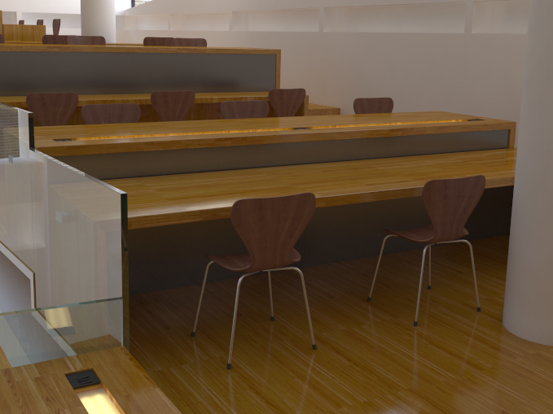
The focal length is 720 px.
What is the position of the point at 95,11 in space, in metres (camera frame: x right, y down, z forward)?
(-2.24, -2.42, 8.85)

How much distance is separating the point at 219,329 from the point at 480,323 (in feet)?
4.06

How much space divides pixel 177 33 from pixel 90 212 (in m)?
8.93

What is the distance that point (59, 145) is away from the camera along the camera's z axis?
11.1 feet

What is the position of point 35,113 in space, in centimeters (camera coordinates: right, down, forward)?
(-181, -70, 538)

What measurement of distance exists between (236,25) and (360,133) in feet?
19.0

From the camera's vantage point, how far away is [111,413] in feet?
7.08

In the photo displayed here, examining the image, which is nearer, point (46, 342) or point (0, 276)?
point (46, 342)

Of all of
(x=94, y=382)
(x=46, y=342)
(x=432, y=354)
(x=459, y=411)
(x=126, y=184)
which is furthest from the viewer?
(x=126, y=184)

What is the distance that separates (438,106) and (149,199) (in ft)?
12.6

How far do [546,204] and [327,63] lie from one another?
4889 millimetres

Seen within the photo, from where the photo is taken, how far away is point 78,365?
2.41 metres

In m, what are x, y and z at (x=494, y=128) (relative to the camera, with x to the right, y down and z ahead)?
(1.46, -0.52, 4.82)

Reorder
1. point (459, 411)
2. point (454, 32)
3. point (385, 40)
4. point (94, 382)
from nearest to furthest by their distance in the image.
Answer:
point (94, 382) < point (459, 411) < point (454, 32) < point (385, 40)

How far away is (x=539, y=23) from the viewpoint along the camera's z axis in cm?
303

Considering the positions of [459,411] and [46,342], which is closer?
[46,342]

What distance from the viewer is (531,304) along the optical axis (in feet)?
10.6

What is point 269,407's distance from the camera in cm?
264

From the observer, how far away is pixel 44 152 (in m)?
3.37

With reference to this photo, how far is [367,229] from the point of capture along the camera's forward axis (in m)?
4.40

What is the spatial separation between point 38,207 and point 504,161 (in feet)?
8.89

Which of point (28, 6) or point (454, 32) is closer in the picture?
point (454, 32)

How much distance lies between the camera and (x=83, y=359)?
2455 mm
